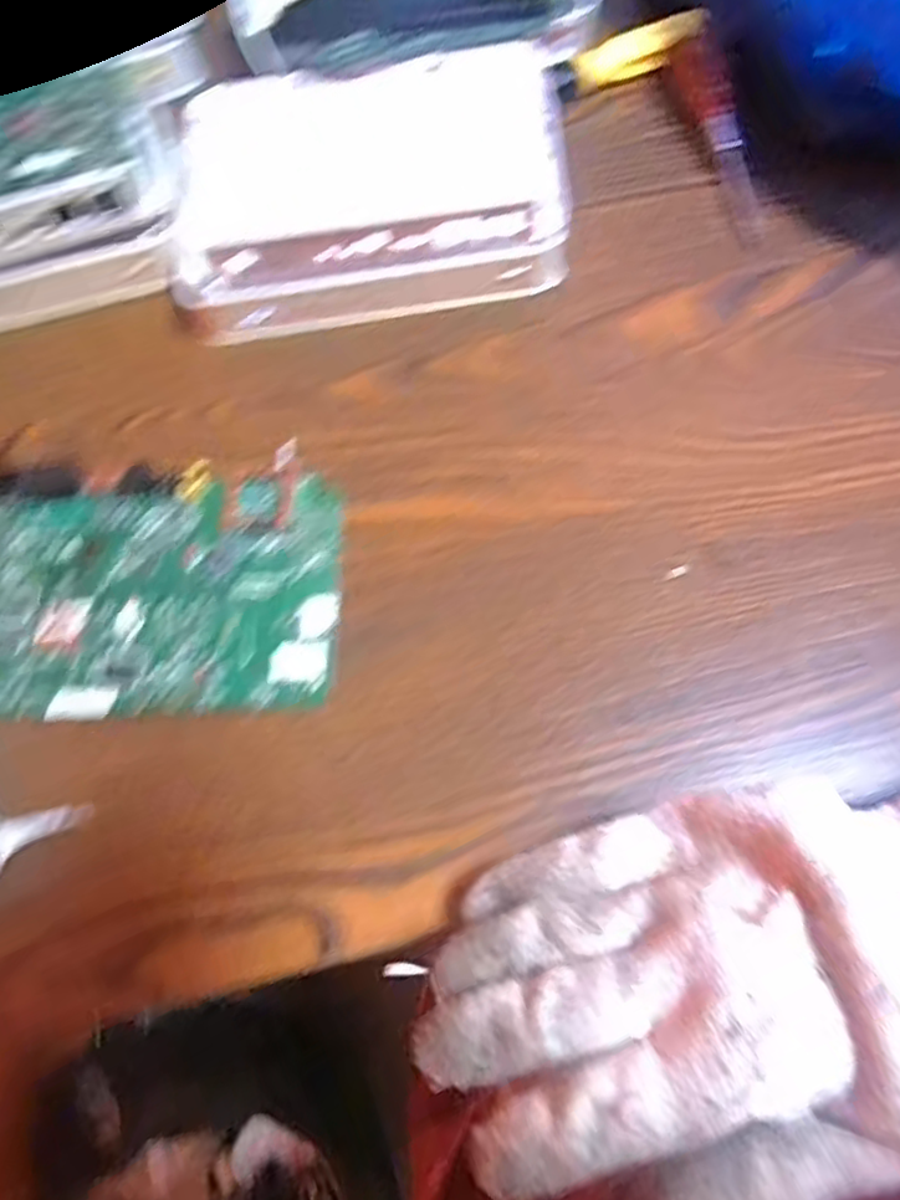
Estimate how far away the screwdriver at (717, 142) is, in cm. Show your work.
Edge pixels: (684, 37), (753, 246)
Real size across the view ≈ 11.7 cm
Size in the image = √((753 − 684)² + (246 − 37)²) = 220 px
Focal length ≈ 780 px
Distance = focal length × real size / size in the image = 780 × 11.7 / 220 = 41.5 cm
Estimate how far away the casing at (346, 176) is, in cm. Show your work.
Edge pixels: (169, 234), (570, 178)
Real size across the view ≈ 20.1 cm
Size in the image = √((570 − 169)² + (234 − 178)²) = 405 px
Distance = focal length × real size / size in the image = 780 × 20.1 / 405 = 38.7 cm
